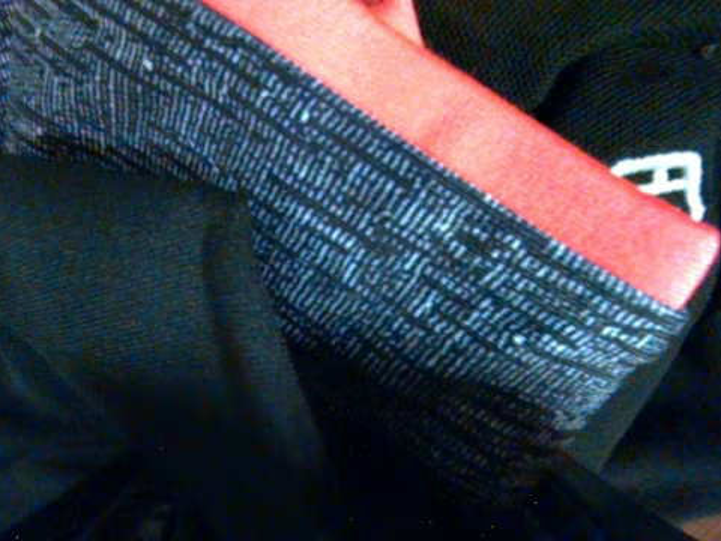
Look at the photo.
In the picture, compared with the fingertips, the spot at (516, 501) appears lower.
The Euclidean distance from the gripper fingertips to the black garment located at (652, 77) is 8 cm.
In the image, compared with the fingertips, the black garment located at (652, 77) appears higher.
